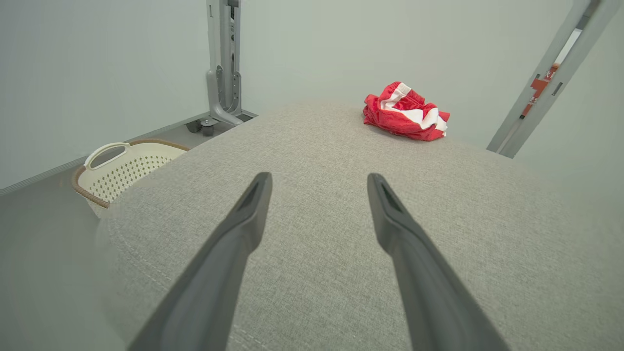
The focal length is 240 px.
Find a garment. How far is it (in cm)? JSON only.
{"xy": [404, 112], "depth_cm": 39.6}
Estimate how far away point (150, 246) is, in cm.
20.8
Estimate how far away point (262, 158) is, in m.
0.31
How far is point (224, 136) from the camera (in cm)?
36.5
